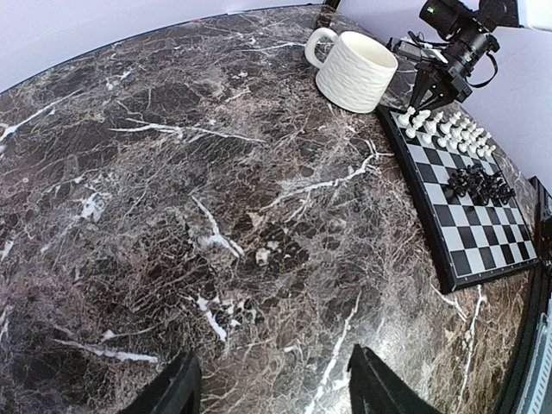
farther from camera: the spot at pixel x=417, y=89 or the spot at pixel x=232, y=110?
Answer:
spot at pixel x=417, y=89
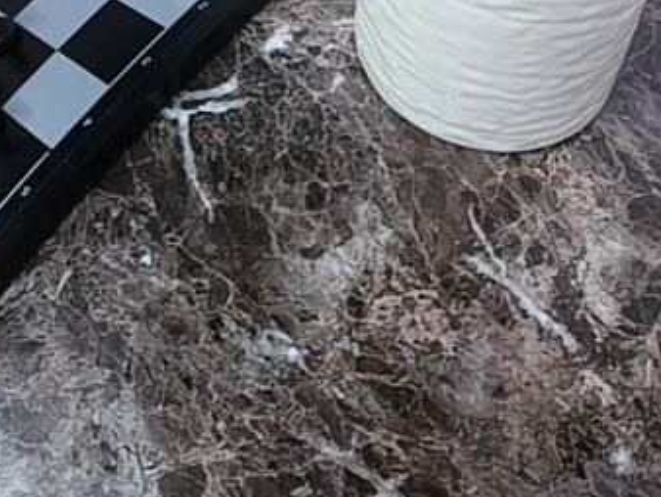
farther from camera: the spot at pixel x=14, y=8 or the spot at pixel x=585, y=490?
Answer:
spot at pixel x=14, y=8
